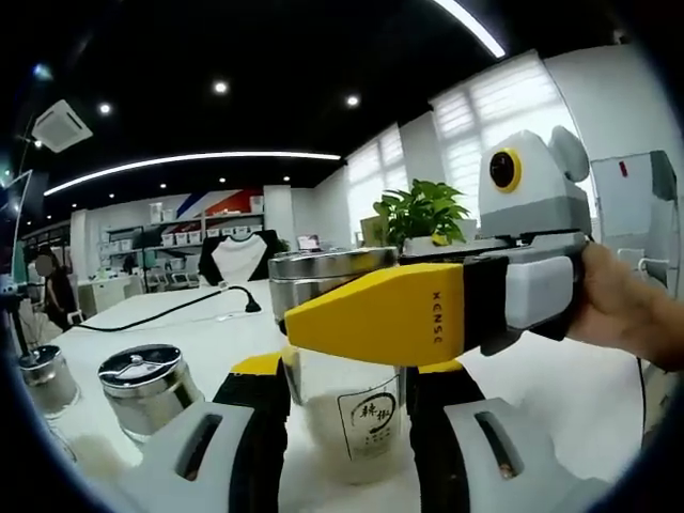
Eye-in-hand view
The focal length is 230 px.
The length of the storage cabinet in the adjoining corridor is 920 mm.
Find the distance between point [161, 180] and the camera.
3.55 metres

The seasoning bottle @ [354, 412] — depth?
0.07 metres

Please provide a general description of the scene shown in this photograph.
A gripper with yellow fingers holds a clear jar with a metal lid over a white table, and a second yellow-fingered device held by a hand reaches in from the right. Other metal-lidded jars stand on the left of the table, with a black cable and a black and white garment further back. Behind them is an office-like room with shelves, a green plant, windows and a dark ceiling.

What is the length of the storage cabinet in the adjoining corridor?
920 mm

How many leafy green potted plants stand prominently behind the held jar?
One

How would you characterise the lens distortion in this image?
The image shows strong wide-angle distortion, with dark, rounded corners.

